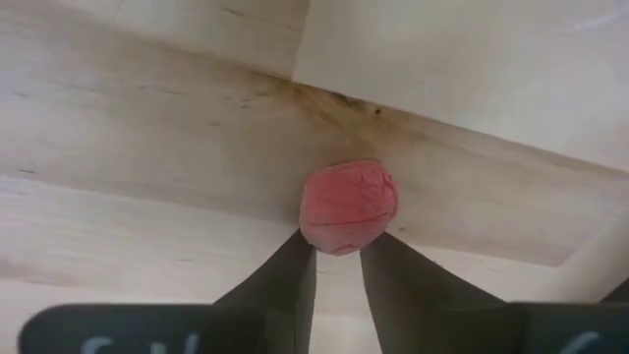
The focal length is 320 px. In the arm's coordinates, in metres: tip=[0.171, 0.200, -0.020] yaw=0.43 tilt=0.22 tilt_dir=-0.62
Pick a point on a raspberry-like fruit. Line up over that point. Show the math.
Raspberry-like fruit: at (348, 207)
Spot straight below the gripper: (342, 232)
Offset right in the image ≈ -0.004 m
Offset up in the image ≈ 0.026 m
Image right, in the arm's axes = (cos(yaw), sin(yaw)) = (cos(0.43), sin(0.43)) = (0.909, 0.417)
Image up, in the arm's axes = (-sin(yaw), cos(yaw)) = (-0.417, 0.909)
Move = offset right × image right + offset up × image up = -0.004 × (0.909, 0.417) + 0.026 × (-0.417, 0.909) = (-0.014, 0.022) m
Goal = tip + move = (0.171, 0.200) + (-0.014, 0.022) = (0.157, 0.222) m
Length of the move = √((-0.014)² + 0.022²) = 0.026 m
Lined up to begin with (within 0.02 m)? 0.026 ≥ 0.02, so no
